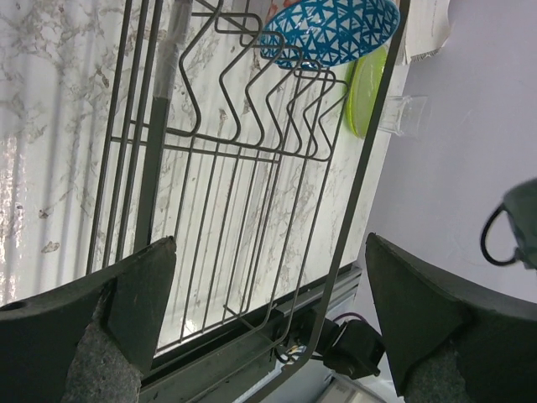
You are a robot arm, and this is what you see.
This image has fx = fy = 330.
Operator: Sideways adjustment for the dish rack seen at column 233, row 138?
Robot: Left by 3.8 centimeters.
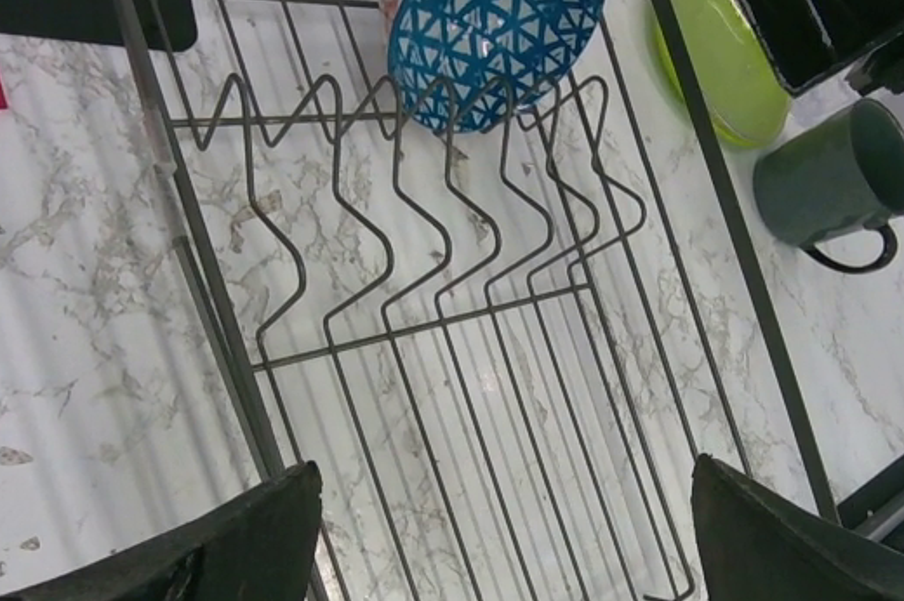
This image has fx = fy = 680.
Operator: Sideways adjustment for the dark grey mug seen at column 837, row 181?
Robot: Right by 23.6 centimeters.
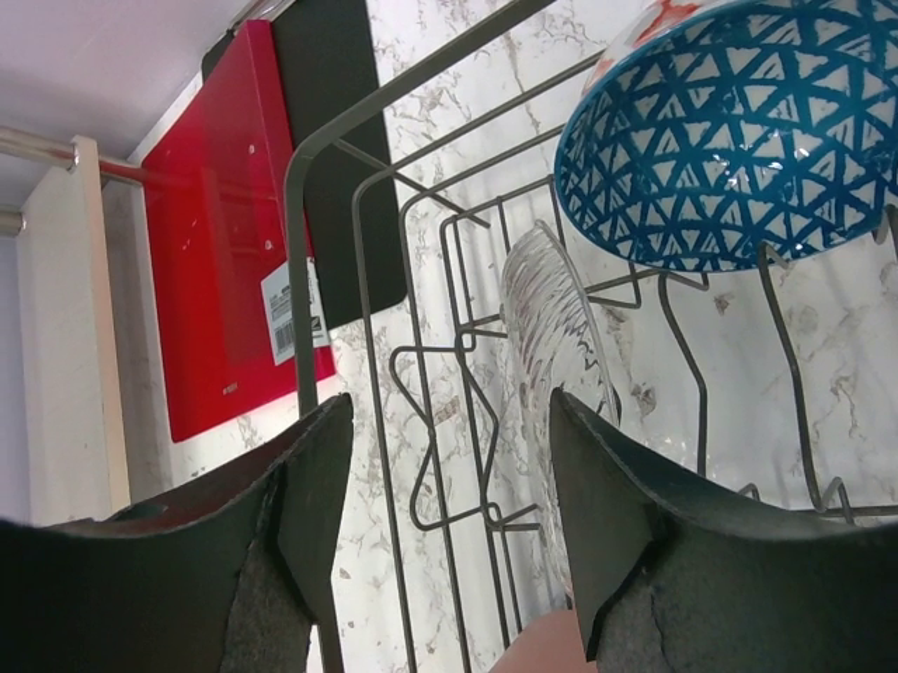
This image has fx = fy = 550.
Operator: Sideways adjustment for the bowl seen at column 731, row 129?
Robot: Right by 10.8 centimeters.
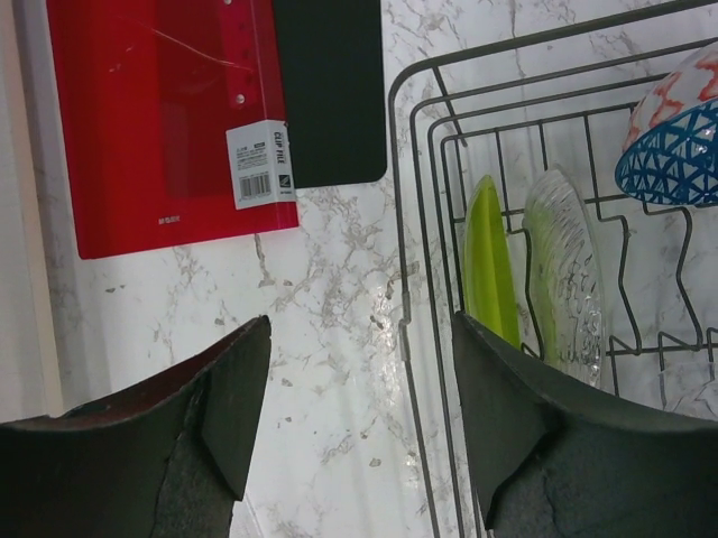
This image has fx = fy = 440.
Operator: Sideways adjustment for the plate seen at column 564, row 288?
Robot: Right by 10.7 centimeters.
